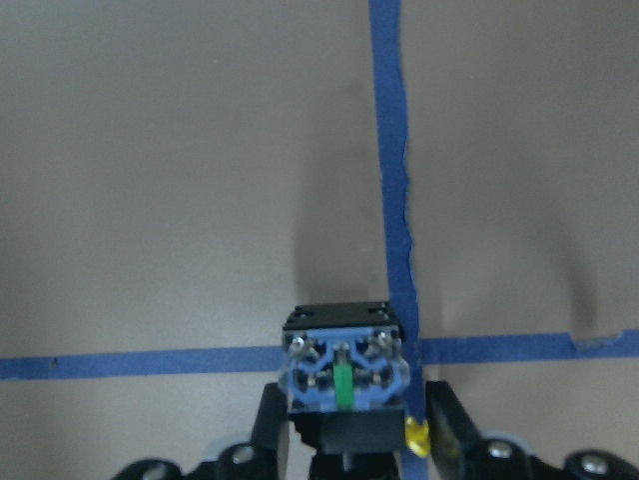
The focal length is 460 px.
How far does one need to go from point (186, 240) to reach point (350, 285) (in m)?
0.061

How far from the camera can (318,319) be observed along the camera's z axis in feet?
0.460

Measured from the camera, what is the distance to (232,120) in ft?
0.510

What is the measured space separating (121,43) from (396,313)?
13.1 centimetres

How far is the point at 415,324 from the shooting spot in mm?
160

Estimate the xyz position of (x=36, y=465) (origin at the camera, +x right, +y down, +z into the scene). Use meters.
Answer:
(-0.120, 0.094, 0.194)

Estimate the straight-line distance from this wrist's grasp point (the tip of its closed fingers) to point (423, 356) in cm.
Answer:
3.0

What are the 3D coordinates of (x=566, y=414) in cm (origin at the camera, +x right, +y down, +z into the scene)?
(8.5, 5.9, 15.9)

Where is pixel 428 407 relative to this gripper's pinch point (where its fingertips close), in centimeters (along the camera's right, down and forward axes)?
(2.3, -0.4, -0.9)

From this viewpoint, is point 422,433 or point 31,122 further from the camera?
point 31,122

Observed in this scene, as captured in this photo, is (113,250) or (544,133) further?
(113,250)

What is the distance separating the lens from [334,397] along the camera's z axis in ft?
0.430

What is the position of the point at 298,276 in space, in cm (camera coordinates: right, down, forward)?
(-0.8, 1.2, 16.3)

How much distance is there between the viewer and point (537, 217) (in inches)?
5.84

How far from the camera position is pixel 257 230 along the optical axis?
161mm

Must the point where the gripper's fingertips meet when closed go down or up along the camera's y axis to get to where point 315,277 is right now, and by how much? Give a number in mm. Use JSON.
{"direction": "up", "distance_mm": 45}

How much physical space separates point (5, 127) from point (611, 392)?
23.2 centimetres

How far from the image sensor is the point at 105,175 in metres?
0.165

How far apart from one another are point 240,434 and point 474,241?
0.109 meters

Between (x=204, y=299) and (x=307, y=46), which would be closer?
(x=307, y=46)

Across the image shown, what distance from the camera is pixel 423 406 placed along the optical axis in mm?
164

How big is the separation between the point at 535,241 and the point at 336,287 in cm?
6.7

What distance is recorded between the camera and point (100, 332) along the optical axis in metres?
0.177

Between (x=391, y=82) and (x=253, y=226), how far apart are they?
0.066 meters

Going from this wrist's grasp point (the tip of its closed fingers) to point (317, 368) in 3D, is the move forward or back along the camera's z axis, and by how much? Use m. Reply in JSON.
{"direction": "back", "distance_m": 0.028}
